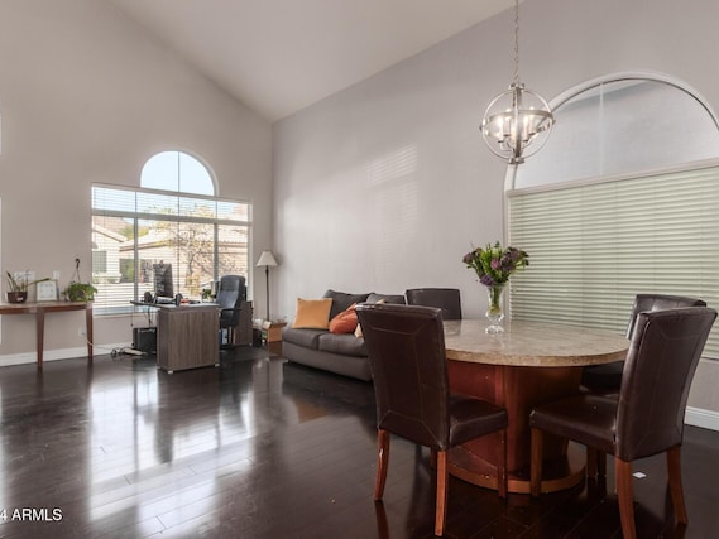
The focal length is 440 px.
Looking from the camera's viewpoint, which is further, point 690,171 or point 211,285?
point 211,285

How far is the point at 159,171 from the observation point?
682 cm

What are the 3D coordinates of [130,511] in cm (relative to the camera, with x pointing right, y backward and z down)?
(-112, -222, 119)

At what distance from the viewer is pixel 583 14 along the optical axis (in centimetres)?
391

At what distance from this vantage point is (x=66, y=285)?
236 inches

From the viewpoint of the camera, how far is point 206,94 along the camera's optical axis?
7219mm

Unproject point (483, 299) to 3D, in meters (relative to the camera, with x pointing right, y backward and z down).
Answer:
(1.30, -4.60, 0.32)

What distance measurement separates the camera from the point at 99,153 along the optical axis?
6207 millimetres

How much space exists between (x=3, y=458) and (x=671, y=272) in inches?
194

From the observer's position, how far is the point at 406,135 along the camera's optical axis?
5.52 metres

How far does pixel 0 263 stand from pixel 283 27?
14.8 feet

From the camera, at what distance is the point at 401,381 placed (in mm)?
2101

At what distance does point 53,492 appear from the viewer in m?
2.41

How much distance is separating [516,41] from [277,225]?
16.0 feet

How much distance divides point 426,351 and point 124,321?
19.3 feet

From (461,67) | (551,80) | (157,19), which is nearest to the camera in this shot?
(551,80)

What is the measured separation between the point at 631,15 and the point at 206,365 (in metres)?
5.58

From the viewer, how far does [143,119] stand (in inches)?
259

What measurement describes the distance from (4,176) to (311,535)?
5902mm

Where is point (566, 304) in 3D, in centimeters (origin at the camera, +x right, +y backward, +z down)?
(200, -420, 34)

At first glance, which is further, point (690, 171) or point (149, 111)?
point (149, 111)

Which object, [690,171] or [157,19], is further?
[157,19]

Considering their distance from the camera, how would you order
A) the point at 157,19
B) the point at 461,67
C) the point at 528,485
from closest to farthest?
the point at 528,485, the point at 461,67, the point at 157,19
